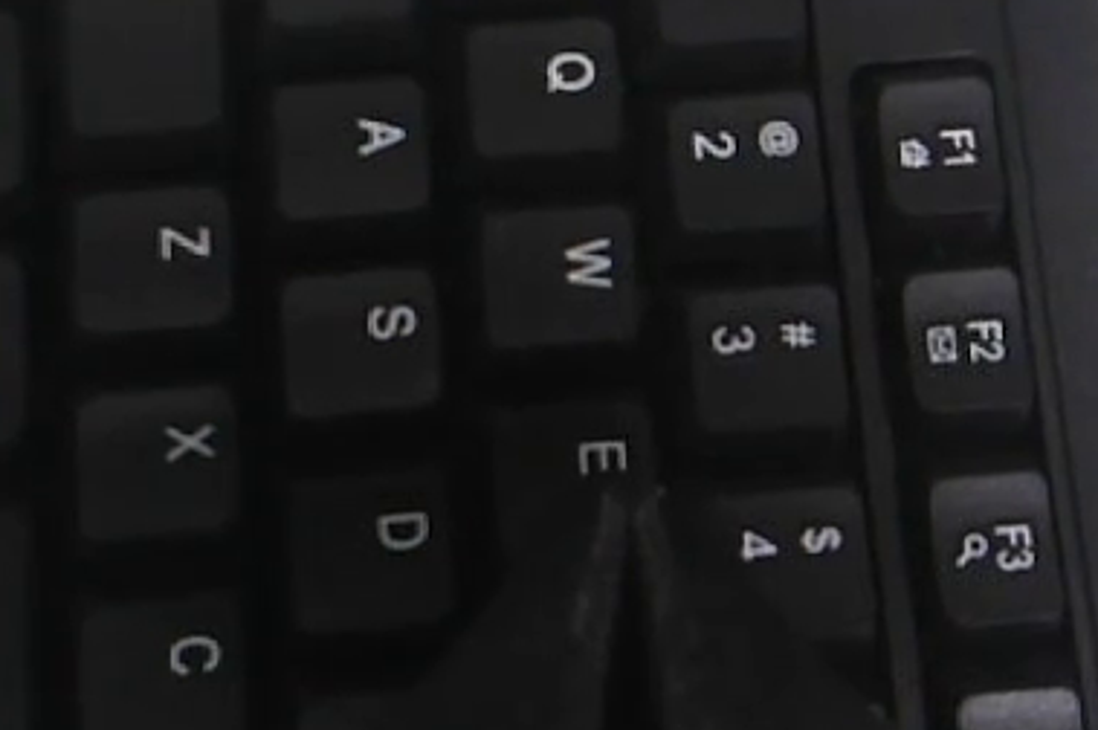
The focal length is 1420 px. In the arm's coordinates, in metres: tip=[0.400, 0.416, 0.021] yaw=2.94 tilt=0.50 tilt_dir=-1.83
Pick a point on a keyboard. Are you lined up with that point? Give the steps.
Keyboard: at (294, 154)
Where the gripper would land: (620, 656)
Gap right in the image ≈ -0.033 m
Gap up in the image ≈ 0.045 m
Image right, in the arm's axes = (cos(yaw), sin(yaw)) = (cos(2.94), sin(2.94)) = (-0.980, 0.200)
Image up, in the arm's axes = (-sin(yaw), cos(yaw)) = (-0.200, -0.980)
Move = gap right × image right + gap up × image up = -0.033 × (-0.980, 0.200) + 0.045 × (-0.200, -0.980) = (0.023, -0.051) m
Goal = tip + move = (0.400, 0.416) + (0.023, -0.051) = (0.423, 0.365) m
Length of the move = √(0.023² + (-0.051)²) = 0.056 m
Lined up (within 0.02 m)? 0.056 ≥ 0.02, so no
